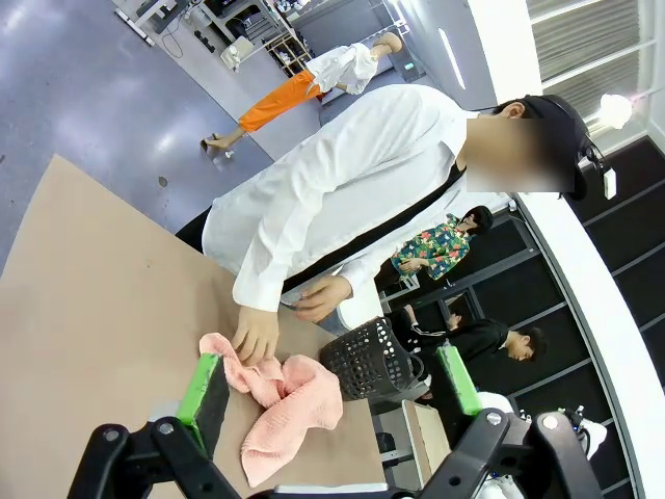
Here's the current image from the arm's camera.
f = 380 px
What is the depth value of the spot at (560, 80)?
3.41 meters
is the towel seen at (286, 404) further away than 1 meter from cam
no
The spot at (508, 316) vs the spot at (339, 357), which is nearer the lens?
the spot at (339, 357)
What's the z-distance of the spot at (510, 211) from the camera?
4.35 meters
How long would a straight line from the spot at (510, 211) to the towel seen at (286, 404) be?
4.39 meters
